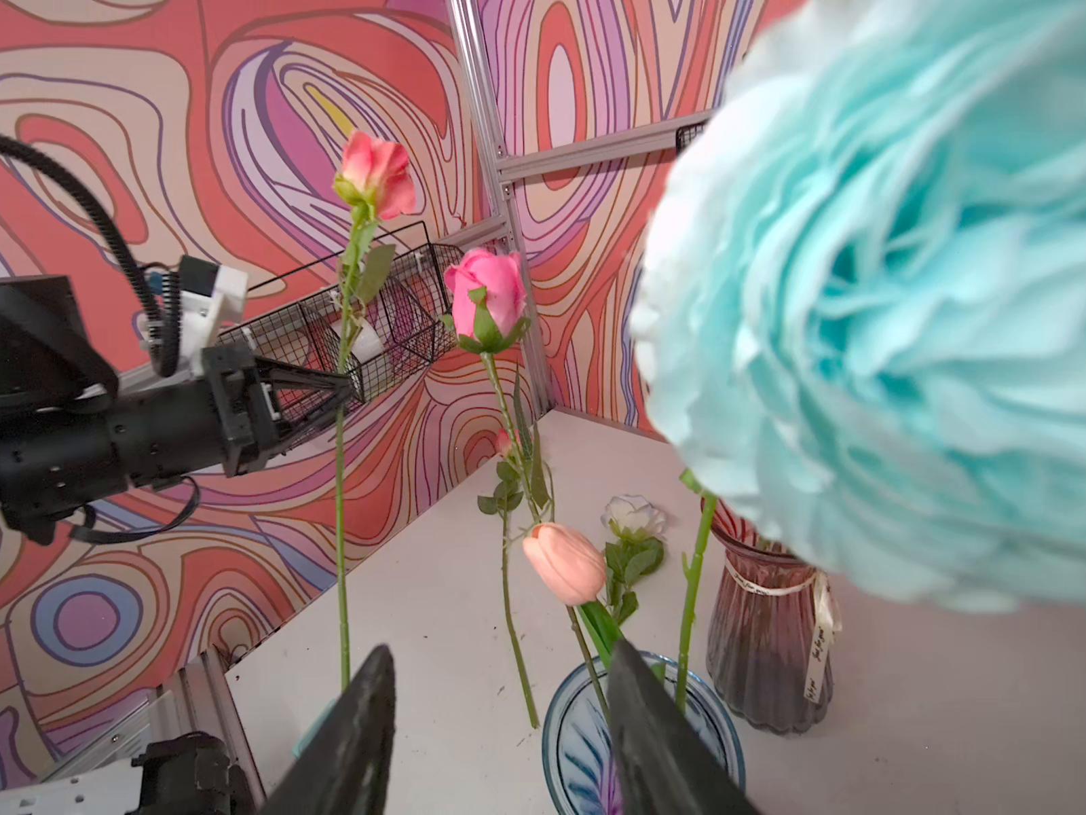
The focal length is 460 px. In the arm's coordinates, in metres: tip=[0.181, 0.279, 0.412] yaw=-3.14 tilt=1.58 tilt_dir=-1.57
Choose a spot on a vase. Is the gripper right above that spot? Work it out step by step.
Vase: at (581, 776)
Where the gripper would land: below the image
Error right in the image ~ 0.000 m
Error up in the image ~ 0.080 m
Image right, in the arm's axes = (cos(yaw), sin(yaw)) = (cos(-3.14), sin(-3.14)) = (-1.000, -0.002)
Image up, in the arm's axes = (-sin(yaw), cos(yaw)) = (0.002, -1.000)
Move = error right * image right + error up * image up = 0.000 * (-1.000, -0.002) + 0.080 * (0.002, -1.000) = (0.000, -0.080) m
Goal = tip + move = (0.181, 0.279) + (0.000, -0.080) = (0.181, 0.199) m
Distance to move = sqrt(0.000**2 + (-0.080)**2) = 0.080 m
Lined up (within 0.02 m)? 0.080 >= 0.02, so no
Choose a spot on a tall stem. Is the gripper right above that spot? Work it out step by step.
Tall stem: at (694, 584)
Where the gripper would land: below the image
Error right in the image ~ 0.077 m
Error up in the image ~ 0.106 m
Image right, in the arm's axes = (cos(yaw), sin(yaw)) = (cos(-3.14), sin(-3.14)) = (-1.000, -0.002)
Image up, in the arm's axes = (-sin(yaw), cos(yaw)) = (0.002, -1.000)
Move = error right * image right + error up * image up = 0.077 * (-1.000, -0.002) + 0.106 * (0.002, -1.000) = (-0.077, -0.106) m
Goal = tip + move = (0.181, 0.279) + (-0.077, -0.106) = (0.104, 0.173) m
Distance to move = sqrt((-0.077)**2 + (-0.106)**2) = 0.131 m
Lined up (within 0.02 m)? 0.131 >= 0.02, so no
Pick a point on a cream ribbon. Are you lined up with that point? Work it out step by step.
Cream ribbon: at (825, 606)
Where the gripper would land: below the image
Error right in the image ~ 0.195 m
Error up in the image ~ 0.176 m
Image right, in the arm's axes = (cos(yaw), sin(yaw)) = (cos(-3.14), sin(-3.14)) = (-1.000, -0.002)
Image up, in the arm's axes = (-sin(yaw), cos(yaw)) = (0.002, -1.000)
Move = error right * image right + error up * image up = 0.195 * (-1.000, -0.002) + 0.176 * (0.002, -1.000) = (-0.195, -0.176) m
Goal = tip + move = (0.181, 0.279) + (-0.195, -0.176) = (-0.014, 0.103) m
Distance to move = sqrt((-0.195)**2 + (-0.176)**2) = 0.263 m
Lined up (within 0.02 m)? 0.263 >= 0.02, so no
